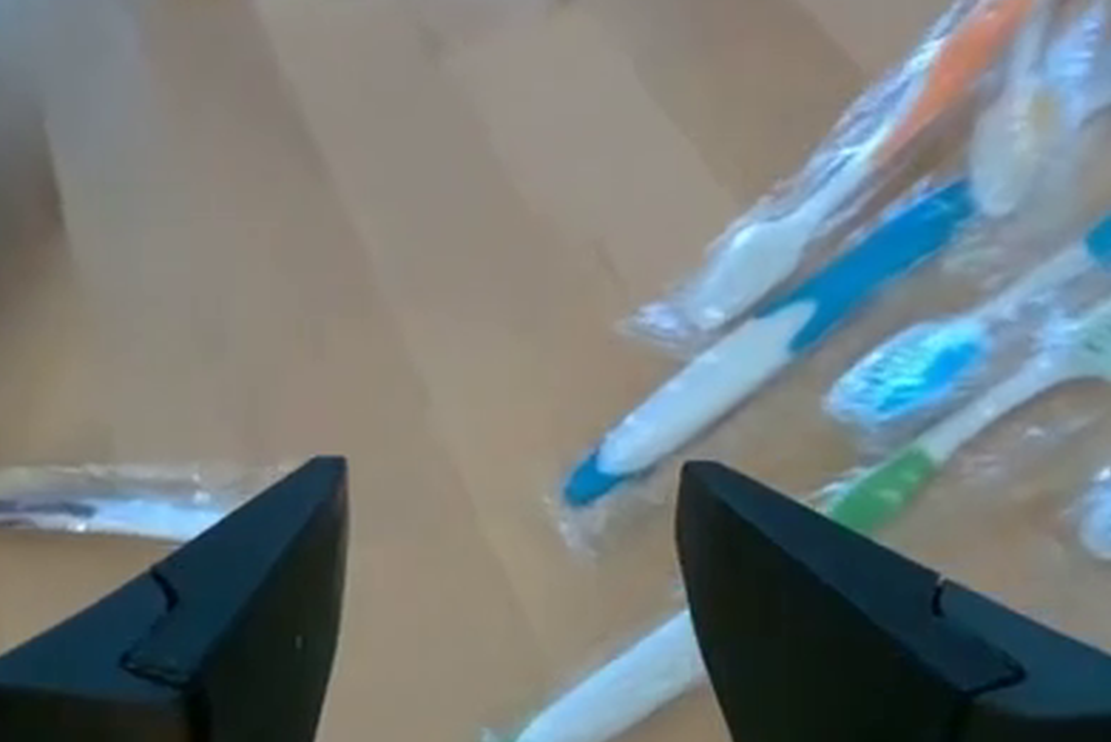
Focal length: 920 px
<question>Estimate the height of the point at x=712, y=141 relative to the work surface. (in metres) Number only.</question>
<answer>0.000</answer>
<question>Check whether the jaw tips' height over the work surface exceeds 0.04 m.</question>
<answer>yes</answer>
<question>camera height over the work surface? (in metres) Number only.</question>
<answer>0.210</answer>
